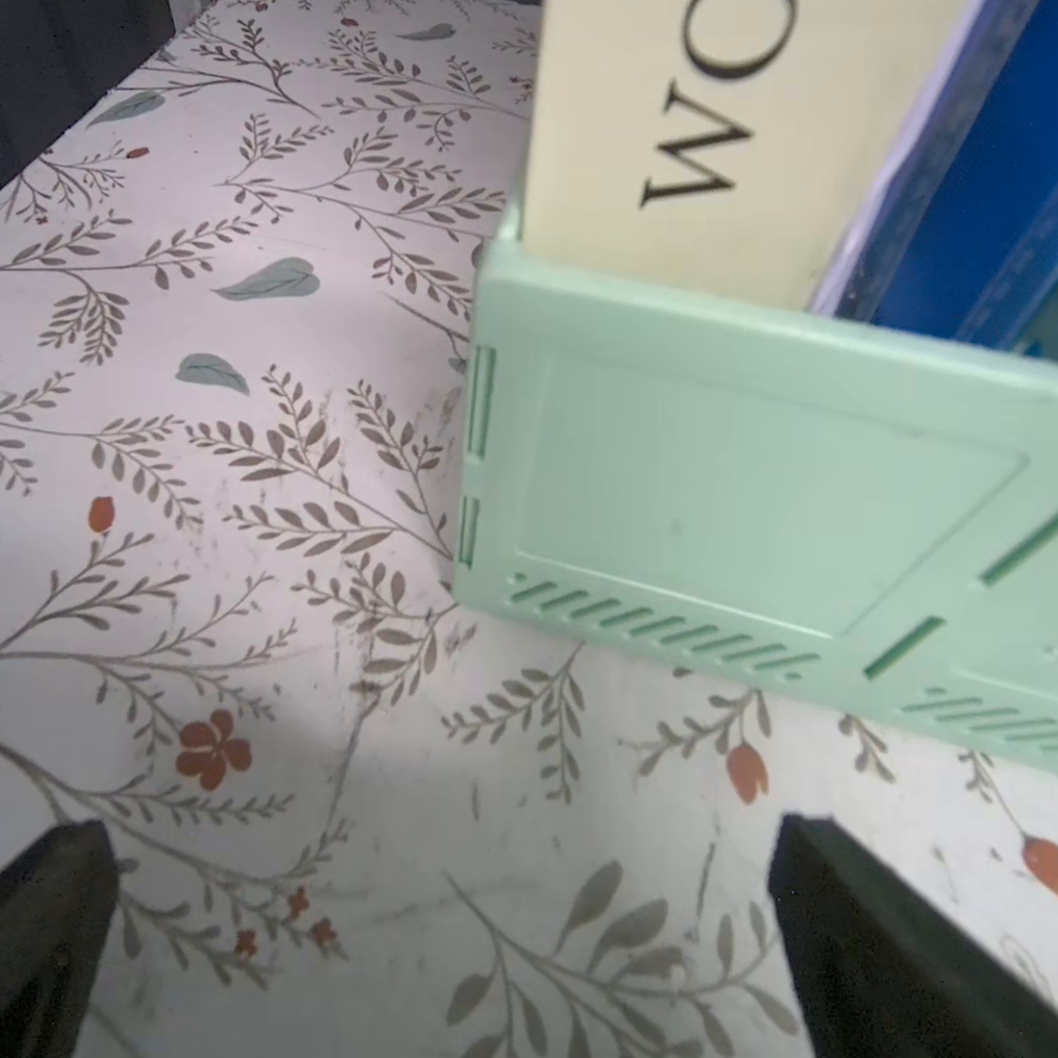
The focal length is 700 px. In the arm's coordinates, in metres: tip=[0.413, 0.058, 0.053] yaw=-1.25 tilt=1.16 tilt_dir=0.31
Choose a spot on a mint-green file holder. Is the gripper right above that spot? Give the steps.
Mint-green file holder: at (840, 506)
Going straight down, the gripper lands at: (426, 901)
Gap right in the image ≈ 0.054 m
Gap up in the image ≈ 0.034 m
Image right, in the arm's axes = (cos(yaw), sin(yaw)) = (cos(-1.25), sin(-1.25)) = (0.315, -0.949)
Image up, in the arm's axes = (-sin(yaw), cos(yaw)) = (0.949, 0.315)
Move = gap right × image right + gap up × image up = 0.054 × (0.315, -0.949) + 0.034 × (0.949, 0.315) = (0.049, -0.041) m
Target = tip + move = (0.413, 0.058) + (0.049, -0.041) = (0.462, 0.017) m
Length of the move = √(0.049² + (-0.041)²) = 0.064 m
Lined up (within 0.02 m)? 0.064 ≥ 0.02, so no
